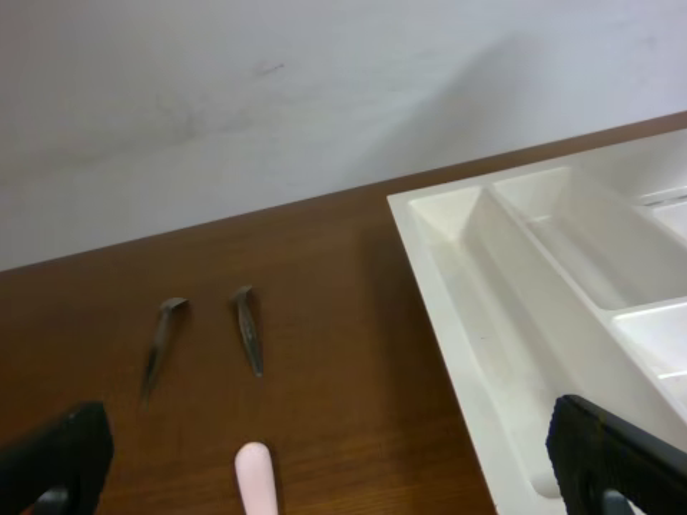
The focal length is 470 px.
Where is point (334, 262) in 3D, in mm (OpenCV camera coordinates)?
(-10, 5, 471)

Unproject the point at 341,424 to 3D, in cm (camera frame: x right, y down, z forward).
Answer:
(-0.2, 10.9, 30.2)

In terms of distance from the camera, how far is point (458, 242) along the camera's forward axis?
0.45 m

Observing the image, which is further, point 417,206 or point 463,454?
point 417,206

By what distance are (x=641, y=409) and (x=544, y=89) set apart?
0.46 meters

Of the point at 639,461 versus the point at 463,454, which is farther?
the point at 463,454

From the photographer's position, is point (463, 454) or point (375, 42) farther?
point (375, 42)

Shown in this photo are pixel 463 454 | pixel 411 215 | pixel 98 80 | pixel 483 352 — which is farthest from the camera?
pixel 98 80

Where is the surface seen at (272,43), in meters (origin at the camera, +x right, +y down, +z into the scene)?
(-0.081, -0.245, 0.528)

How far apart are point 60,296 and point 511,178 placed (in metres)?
0.52

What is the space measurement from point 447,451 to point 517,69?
1.561 ft

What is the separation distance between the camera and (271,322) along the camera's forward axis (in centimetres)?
41.0

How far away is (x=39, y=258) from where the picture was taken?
63.2 centimetres

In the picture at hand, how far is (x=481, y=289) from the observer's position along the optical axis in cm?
39.0

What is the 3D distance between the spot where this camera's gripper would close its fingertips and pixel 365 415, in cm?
22.1

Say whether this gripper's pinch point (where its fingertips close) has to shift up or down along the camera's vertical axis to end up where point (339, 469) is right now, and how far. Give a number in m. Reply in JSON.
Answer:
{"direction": "down", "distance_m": 0.092}

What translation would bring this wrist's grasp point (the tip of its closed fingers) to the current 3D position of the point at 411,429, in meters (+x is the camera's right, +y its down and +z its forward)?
(0.045, 0.073, 0.192)

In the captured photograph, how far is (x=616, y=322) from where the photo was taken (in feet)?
0.86

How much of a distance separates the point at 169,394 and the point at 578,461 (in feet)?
1.10

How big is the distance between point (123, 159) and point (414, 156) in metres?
0.37

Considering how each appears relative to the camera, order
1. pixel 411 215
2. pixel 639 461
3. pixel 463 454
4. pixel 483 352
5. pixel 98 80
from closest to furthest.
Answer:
pixel 639 461 < pixel 463 454 < pixel 483 352 < pixel 411 215 < pixel 98 80

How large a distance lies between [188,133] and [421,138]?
0.29m

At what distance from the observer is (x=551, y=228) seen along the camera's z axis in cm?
44.4

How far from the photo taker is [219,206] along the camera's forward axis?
617 millimetres

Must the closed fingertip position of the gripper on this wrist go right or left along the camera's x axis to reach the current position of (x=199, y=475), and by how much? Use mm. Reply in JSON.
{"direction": "left", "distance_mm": 88}

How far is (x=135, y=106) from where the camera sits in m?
0.55

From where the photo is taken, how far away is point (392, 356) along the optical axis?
34.3cm
